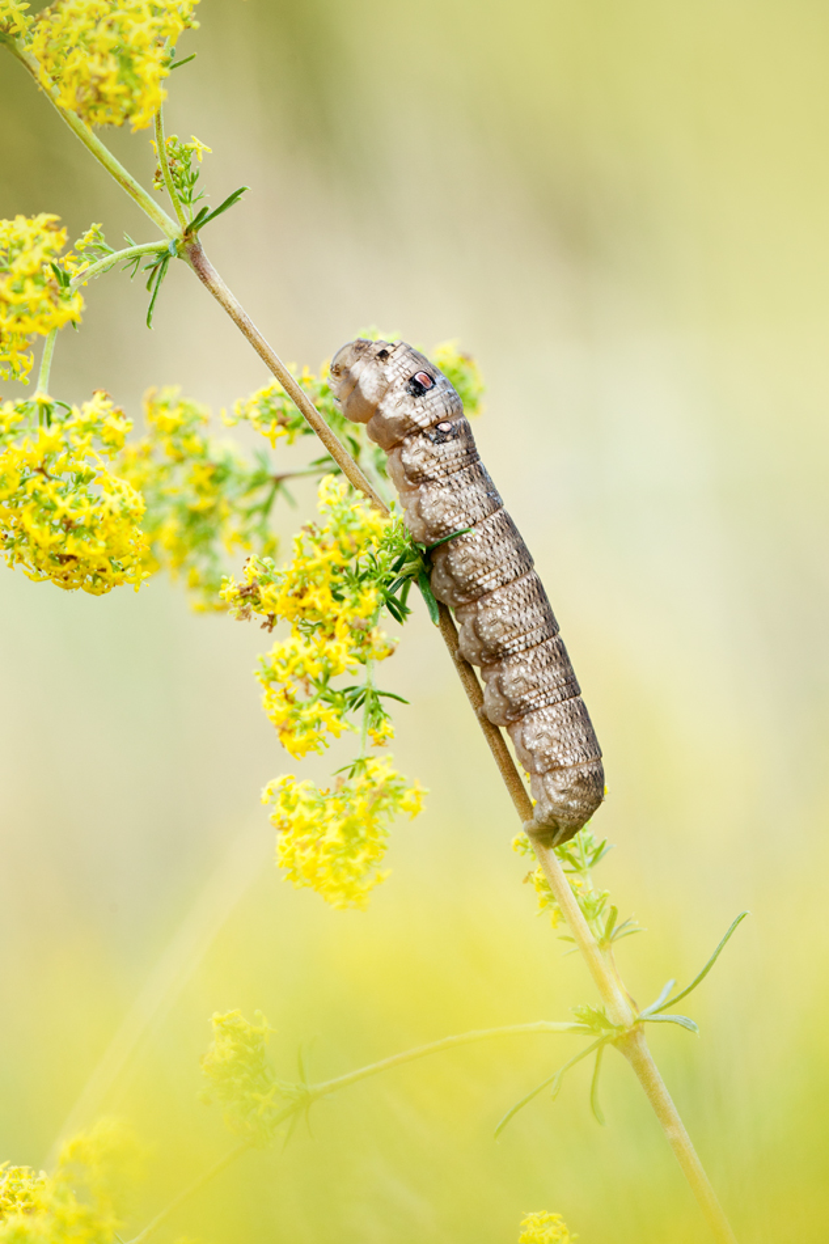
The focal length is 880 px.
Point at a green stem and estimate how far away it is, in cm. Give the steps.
Position in the image: (438, 1049)
Edges: (309, 1088), (582, 1025)
Apparent size = √((582 − 309)² + (1088 − 1025)²) = 280 px
True size ≈ 2.6 cm
Distance = focal length × true size ÷ apparent size = 880 × 2.6 ÷ 280 = 8.2 cm
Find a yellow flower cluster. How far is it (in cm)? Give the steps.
Position in the image: (316, 617)
Edges: (295, 756), (337, 478)
Apparent size = √((337 − 295)² + (756 − 478)²) = 281 px
True size ≈ 2.8 cm
Distance = focal length × true size ÷ apparent size = 880 × 2.8 ÷ 281 = 8.8 cm
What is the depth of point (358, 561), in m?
0.089
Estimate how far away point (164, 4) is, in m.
0.078
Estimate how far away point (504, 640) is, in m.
0.104
